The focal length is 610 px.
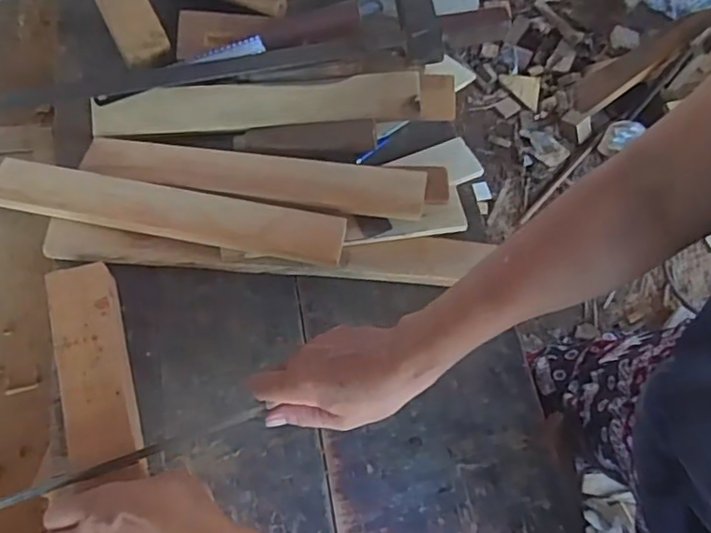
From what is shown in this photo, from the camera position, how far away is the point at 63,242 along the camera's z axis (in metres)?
0.560

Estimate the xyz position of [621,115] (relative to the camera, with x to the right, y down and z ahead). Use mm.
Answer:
(688, -391, 1588)

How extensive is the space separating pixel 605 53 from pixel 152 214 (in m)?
1.525

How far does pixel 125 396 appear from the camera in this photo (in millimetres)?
474

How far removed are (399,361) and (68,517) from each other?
25.1 cm

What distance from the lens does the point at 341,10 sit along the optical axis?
2.184 feet

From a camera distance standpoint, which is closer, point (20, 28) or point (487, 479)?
point (487, 479)

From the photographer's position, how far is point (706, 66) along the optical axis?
1.471m

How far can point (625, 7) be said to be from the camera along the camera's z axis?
1792mm

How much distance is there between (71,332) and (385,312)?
0.274 meters

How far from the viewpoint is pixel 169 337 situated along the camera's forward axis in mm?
547

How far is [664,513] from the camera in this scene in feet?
1.338

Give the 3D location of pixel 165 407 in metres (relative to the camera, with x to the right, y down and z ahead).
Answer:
(-0.161, 0.119, 0.519)

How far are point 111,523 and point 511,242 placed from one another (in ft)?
1.081

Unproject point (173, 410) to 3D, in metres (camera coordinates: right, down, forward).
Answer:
(-0.154, 0.121, 0.518)

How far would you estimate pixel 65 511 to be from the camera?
1.382 ft

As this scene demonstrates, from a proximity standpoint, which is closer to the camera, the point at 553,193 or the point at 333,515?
the point at 333,515

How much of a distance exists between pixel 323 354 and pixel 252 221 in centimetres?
16.4

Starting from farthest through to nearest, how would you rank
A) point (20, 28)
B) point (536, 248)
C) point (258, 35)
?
1. point (20, 28)
2. point (258, 35)
3. point (536, 248)

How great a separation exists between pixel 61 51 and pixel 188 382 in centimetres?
41.1

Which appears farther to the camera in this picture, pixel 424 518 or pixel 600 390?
pixel 600 390

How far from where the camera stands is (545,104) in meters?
1.609

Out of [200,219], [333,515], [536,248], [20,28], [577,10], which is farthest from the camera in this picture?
[577,10]
